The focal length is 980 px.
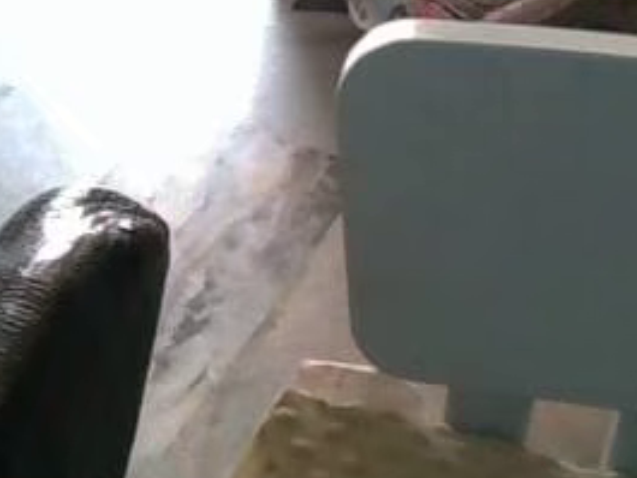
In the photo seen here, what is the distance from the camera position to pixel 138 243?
9.4 centimetres

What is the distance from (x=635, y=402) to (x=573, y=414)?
41 millimetres

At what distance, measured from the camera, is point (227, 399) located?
1050mm

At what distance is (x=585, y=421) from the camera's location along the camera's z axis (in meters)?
0.515

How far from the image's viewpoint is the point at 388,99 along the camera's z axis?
0.419 m

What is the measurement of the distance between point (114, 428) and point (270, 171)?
4.018ft

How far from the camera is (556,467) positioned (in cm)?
49.6

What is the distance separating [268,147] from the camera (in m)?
1.341

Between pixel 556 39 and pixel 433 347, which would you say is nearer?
pixel 556 39

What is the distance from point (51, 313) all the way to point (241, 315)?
105.9 cm

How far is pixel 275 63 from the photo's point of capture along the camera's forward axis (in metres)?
1.484

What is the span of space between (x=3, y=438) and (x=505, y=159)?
0.374 metres

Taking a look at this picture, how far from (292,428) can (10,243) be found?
425 mm

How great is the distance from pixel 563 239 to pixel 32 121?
1068 mm

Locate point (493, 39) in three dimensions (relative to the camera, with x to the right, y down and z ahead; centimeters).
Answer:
(7.4, -8.3, 40.2)

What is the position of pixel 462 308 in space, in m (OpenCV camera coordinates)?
(0.070, 0.034, 0.471)

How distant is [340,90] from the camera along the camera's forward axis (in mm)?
426

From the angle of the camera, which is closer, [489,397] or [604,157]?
[604,157]

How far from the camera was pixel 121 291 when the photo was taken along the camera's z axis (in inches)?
3.50

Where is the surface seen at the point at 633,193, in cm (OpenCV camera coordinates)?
(14.0, -2.0, 42.1)
